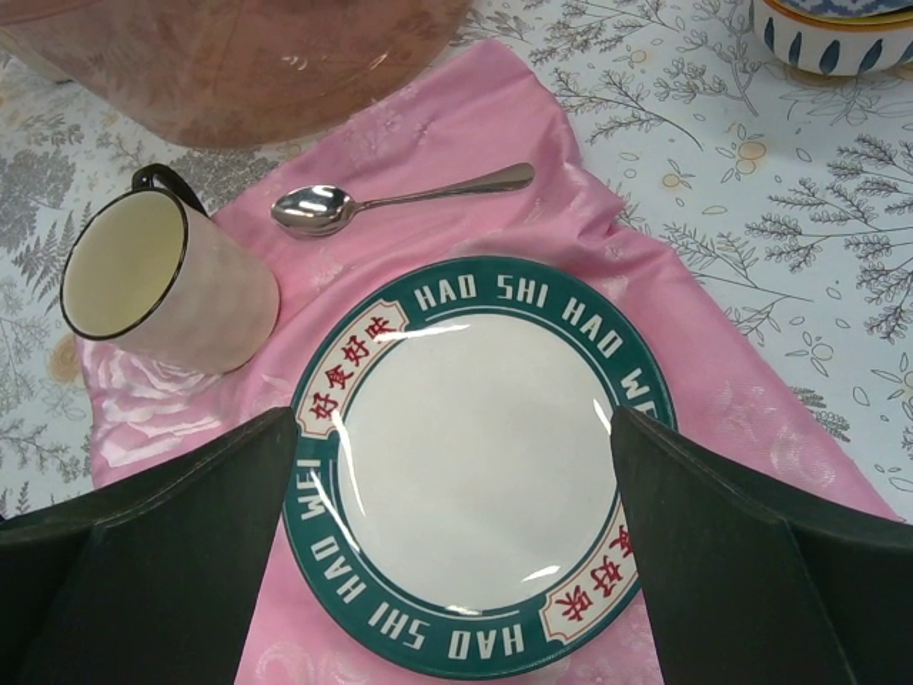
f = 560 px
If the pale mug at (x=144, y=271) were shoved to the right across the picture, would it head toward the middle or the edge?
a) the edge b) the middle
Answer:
b)
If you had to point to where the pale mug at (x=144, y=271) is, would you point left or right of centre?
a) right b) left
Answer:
b)
